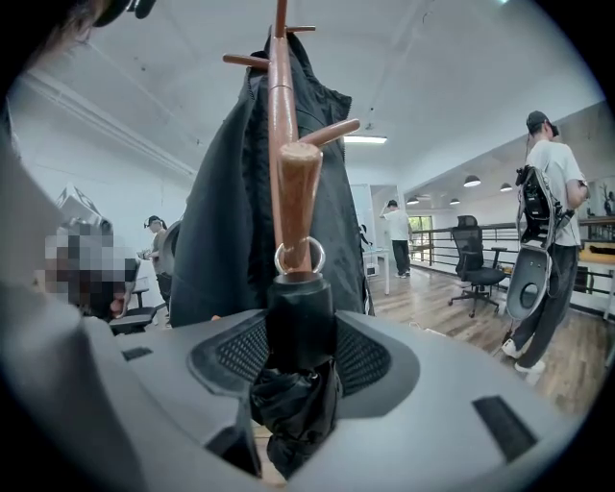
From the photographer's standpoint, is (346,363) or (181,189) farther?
(181,189)

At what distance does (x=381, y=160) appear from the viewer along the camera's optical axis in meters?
3.45

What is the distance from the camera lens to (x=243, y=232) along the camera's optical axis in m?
0.16

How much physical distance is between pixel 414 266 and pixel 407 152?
317.4 centimetres

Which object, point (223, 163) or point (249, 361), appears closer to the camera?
point (249, 361)

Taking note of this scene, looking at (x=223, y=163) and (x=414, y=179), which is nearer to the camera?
(x=223, y=163)

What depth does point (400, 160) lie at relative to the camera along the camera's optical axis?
3.36m

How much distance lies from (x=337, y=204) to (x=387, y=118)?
158.34 inches

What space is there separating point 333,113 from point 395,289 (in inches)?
114.69

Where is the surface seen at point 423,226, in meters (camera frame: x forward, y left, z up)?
(3.680, -3.479, 0.491)

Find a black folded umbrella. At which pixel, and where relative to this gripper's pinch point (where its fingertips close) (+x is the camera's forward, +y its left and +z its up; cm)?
[300, 307], offset (-2.7, -0.3, 1.6)

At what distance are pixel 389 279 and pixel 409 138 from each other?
3565 mm

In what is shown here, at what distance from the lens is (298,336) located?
83 mm

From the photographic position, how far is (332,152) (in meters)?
0.17

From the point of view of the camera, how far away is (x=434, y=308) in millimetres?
1477

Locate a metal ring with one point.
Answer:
(299, 258)

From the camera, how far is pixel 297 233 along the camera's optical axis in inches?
3.24

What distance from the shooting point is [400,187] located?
142.09 inches

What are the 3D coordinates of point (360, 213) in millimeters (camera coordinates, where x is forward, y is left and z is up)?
(3580, -1374, 744)
